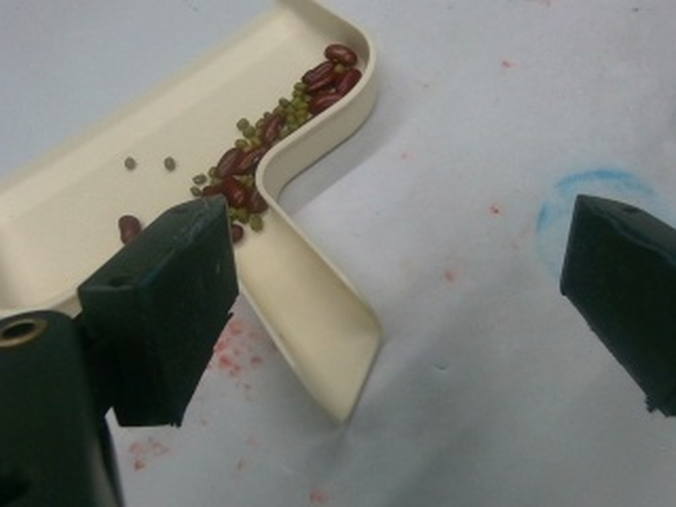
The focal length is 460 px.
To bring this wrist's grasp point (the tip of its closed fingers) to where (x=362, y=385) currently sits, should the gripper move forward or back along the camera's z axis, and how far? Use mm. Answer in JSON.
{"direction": "forward", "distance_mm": 31}

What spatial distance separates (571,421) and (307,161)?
0.125 meters

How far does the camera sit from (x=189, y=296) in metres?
0.086

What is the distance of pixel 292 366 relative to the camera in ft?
0.472

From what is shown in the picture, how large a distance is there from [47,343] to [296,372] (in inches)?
3.28

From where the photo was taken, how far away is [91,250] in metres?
0.190

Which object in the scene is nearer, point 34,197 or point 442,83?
point 442,83

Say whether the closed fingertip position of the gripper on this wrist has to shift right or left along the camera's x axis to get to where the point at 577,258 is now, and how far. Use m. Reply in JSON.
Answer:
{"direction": "right", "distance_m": 0.038}

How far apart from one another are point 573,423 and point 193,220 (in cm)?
10.8

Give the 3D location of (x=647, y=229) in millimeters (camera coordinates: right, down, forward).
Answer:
(58, -5, 80)

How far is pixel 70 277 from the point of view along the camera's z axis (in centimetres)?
18.6

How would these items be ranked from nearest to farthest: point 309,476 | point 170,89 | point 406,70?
1. point 309,476
2. point 406,70
3. point 170,89

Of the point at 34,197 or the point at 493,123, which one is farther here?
the point at 34,197

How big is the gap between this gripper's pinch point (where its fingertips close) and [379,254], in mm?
50

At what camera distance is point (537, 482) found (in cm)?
11.4

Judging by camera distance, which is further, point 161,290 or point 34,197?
point 34,197

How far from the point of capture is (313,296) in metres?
0.156

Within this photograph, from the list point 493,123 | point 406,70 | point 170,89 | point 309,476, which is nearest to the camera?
point 309,476

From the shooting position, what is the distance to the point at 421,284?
0.148 metres

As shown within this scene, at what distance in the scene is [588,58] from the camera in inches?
6.91

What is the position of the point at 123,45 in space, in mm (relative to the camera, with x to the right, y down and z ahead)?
(-115, -112, 256)

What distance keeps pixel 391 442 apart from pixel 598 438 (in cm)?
5.5

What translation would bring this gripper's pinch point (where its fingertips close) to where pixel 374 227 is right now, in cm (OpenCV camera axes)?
(0.0, -0.5, 5.6)

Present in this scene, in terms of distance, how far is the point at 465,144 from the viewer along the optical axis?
170 mm

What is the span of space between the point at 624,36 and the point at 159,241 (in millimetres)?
194

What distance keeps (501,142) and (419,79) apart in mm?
49

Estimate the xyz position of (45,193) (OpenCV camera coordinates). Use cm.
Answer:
(-12.9, -2.7, 21.3)
